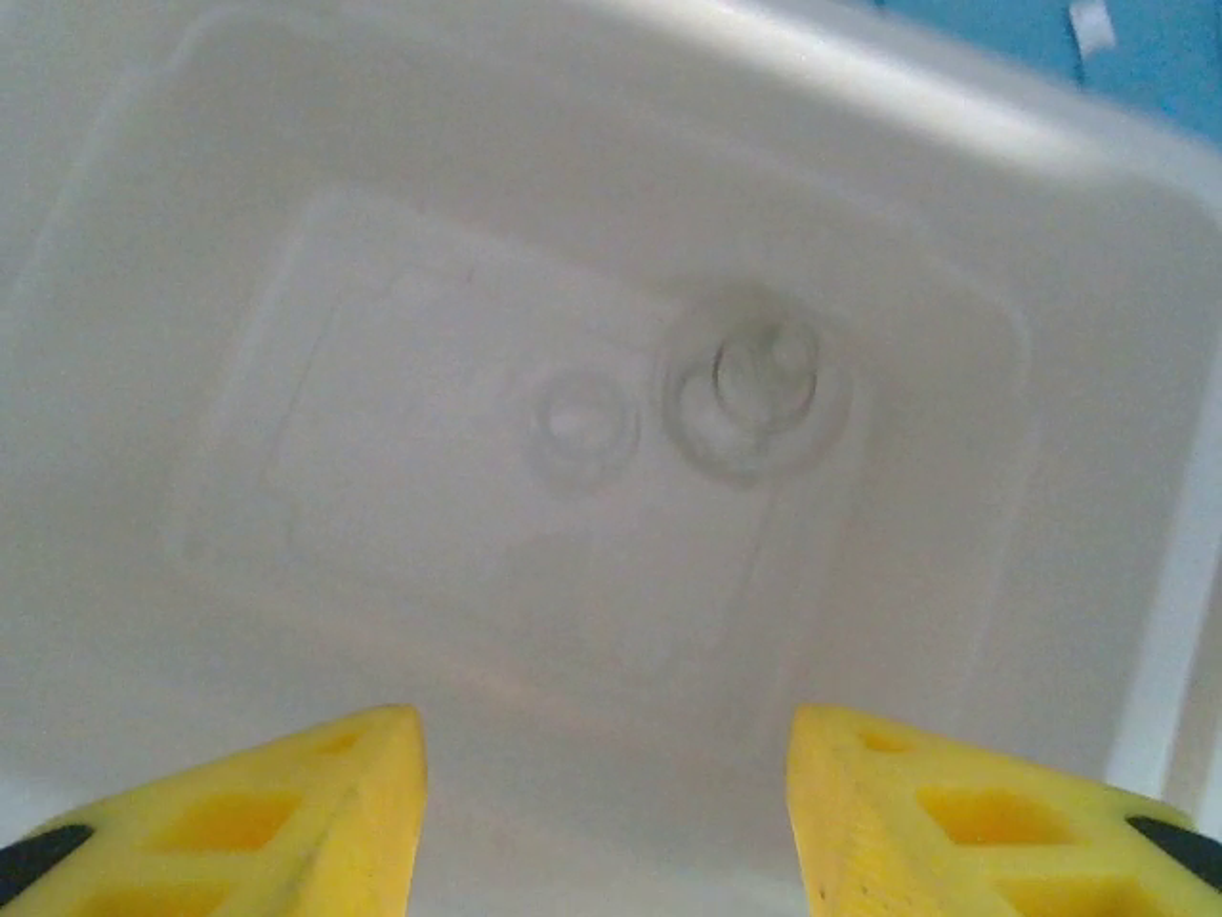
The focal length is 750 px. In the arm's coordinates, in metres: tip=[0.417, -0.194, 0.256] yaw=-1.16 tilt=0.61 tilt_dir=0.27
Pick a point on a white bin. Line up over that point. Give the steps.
White bin: at (354, 266)
Spot straight below the gripper: (551, 624)
Error right in the image ≈ -0.088 m
Error up in the image ≈ 0.157 m
Image right, in the arm's axes = (cos(yaw), sin(yaw)) = (cos(-1.16), sin(-1.16)) = (0.399, -0.917)
Image up, in the arm's axes = (-sin(yaw), cos(yaw)) = (0.917, 0.399)
Move = error right * image right + error up * image up = -0.088 * (0.399, -0.917) + 0.157 * (0.917, 0.399) = (0.109, 0.143) m
Target = tip + move = (0.417, -0.194) + (0.109, 0.143) = (0.526, -0.051) m
Distance to move = sqrt(0.109^2 + 0.143^2) = 0.180 m
Lined up already (within 0.02 m)? 0.180 >= 0.02, so no
